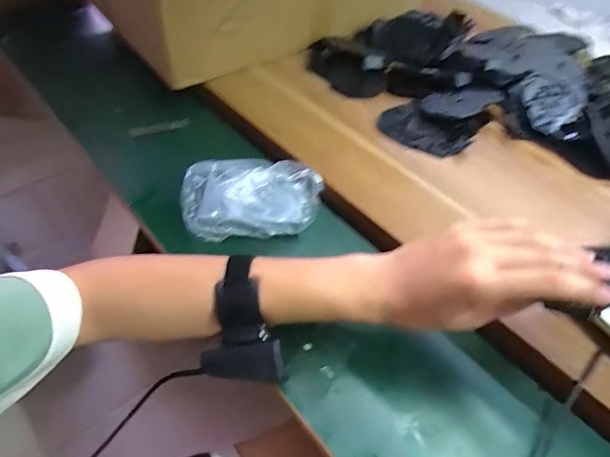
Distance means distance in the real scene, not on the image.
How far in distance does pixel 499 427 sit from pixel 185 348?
2.696 feet

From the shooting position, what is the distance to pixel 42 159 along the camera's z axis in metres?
1.346

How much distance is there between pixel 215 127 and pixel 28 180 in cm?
112.6

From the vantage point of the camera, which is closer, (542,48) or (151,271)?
(151,271)

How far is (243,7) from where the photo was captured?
0.524 meters

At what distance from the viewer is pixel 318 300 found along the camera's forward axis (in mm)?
326

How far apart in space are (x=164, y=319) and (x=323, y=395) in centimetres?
14.7

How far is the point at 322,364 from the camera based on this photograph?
36.4cm

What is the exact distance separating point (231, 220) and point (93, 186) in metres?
1.097

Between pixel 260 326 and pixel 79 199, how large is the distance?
126.1 cm

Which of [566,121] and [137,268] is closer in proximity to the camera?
[137,268]

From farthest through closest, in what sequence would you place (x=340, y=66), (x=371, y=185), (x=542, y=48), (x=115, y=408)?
(x=115, y=408), (x=542, y=48), (x=340, y=66), (x=371, y=185)

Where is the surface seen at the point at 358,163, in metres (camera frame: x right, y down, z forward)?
(0.065, -0.078, 0.506)

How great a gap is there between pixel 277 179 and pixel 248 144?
162 millimetres

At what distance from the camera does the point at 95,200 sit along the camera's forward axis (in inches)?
53.64

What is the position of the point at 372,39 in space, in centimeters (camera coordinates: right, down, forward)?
(11.3, -31.5, 70.0)

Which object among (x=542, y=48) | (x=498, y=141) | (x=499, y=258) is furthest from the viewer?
(x=542, y=48)

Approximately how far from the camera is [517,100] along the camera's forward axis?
56.9 cm

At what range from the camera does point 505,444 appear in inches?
13.52

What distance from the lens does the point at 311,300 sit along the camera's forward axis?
32.8 cm

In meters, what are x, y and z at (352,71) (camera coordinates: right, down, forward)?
(0.069, -0.227, 0.606)

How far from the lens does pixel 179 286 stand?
0.342 meters

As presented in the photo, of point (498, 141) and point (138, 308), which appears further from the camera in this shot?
point (498, 141)
